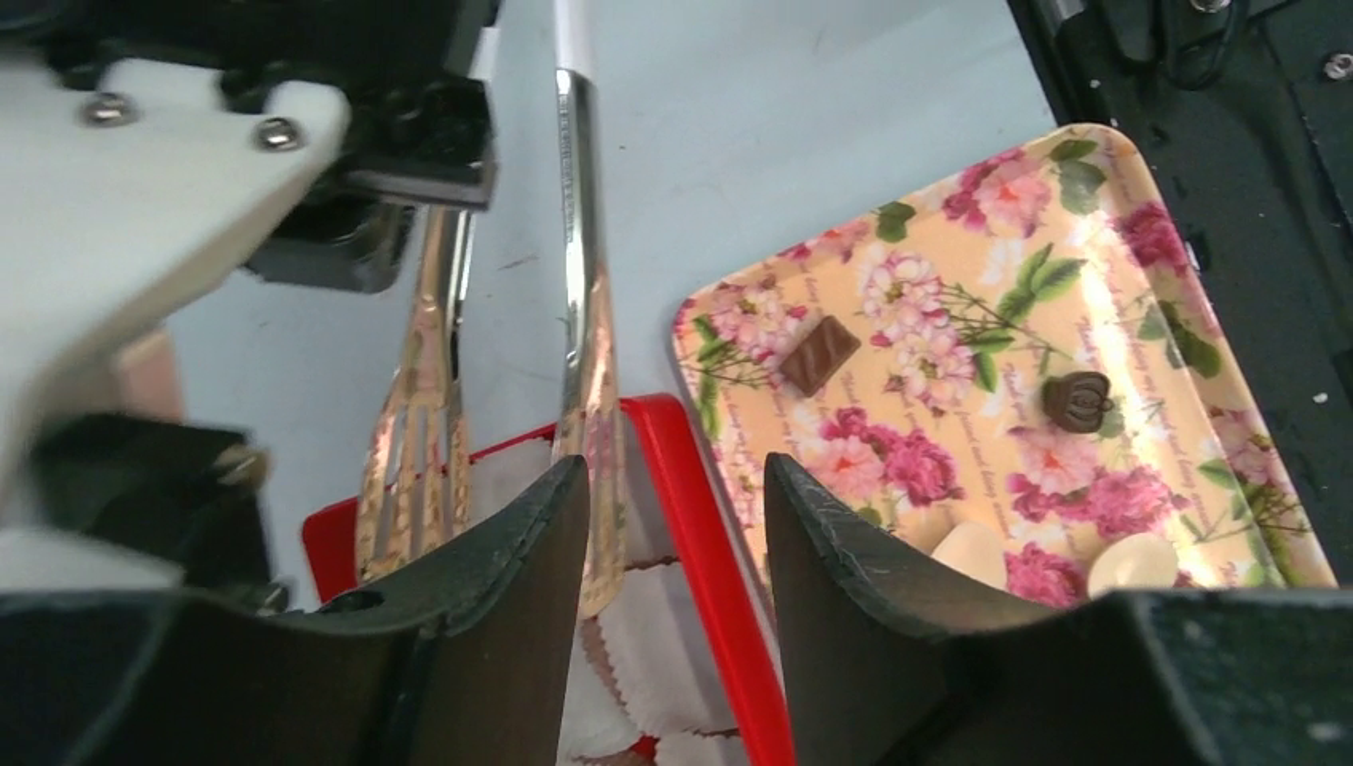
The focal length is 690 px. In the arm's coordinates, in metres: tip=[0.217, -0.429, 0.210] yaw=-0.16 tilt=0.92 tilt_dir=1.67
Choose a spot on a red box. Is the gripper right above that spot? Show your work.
Red box: pixel (702, 527)
Spot straight below the gripper: (800, 418)
Error right in the picture ~ -0.039 m
Error up in the picture ~ -0.049 m
Picture right, in the arm's axes = (cos(yaw), sin(yaw)) = (cos(-0.16), sin(-0.16)) = (0.987, -0.159)
Picture up, in the arm's axes = (-sin(yaw), cos(yaw)) = (0.159, 0.987)
Move = error right * picture right + error up * picture up = -0.039 * (0.987, -0.159) + (-0.049) * (0.159, 0.987) = (-0.046, -0.042) m
Goal = tip + move = (0.217, -0.429) + (-0.046, -0.042) = (0.171, -0.471) m
Distance to move = sqrt((-0.046)**2 + (-0.042)**2) = 0.062 m
Lined up (within 0.02 m)? 0.062 >= 0.02, so no
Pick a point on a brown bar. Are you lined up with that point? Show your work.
Brown bar: pixel (819, 353)
Spot straight below the gripper: (800, 418)
Error right in the picture ~ 0.011 m
Error up in the picture ~ 0.030 m
Picture right, in the arm's axes = (cos(yaw), sin(yaw)) = (cos(-0.16), sin(-0.16)) = (0.987, -0.159)
Picture up, in the arm's axes = (-sin(yaw), cos(yaw)) = (0.159, 0.987)
Move = error right * picture right + error up * picture up = 0.011 * (0.987, -0.159) + 0.030 * (0.159, 0.987) = (0.016, 0.028) m
Goal = tip + move = (0.217, -0.429) + (0.016, 0.028) = (0.233, -0.401) m
Distance to move = sqrt(0.016**2 + 0.028**2) = 0.032 m
Lined up (within 0.02 m)? 0.032 >= 0.02, so no
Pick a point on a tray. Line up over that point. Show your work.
Tray: pixel (959, 256)
Spot straight below the gripper: (800, 418)
Error right in the picture ~ 0.072 m
Error up in the picture ~ 0.074 m
Picture right, in the arm's axes = (cos(yaw), sin(yaw)) = (cos(-0.16), sin(-0.16)) = (0.987, -0.159)
Picture up, in the arm's axes = (-sin(yaw), cos(yaw)) = (0.159, 0.987)
Move = error right * picture right + error up * picture up = 0.072 * (0.987, -0.159) + 0.074 * (0.159, 0.987) = (0.083, 0.062) m
Goal = tip + move = (0.217, -0.429) + (0.083, 0.062) = (0.300, -0.367) m
Distance to move = sqrt(0.083**2 + 0.062**2) = 0.104 m
Already lined up (within 0.02 m)? 0.104 >= 0.02, so no
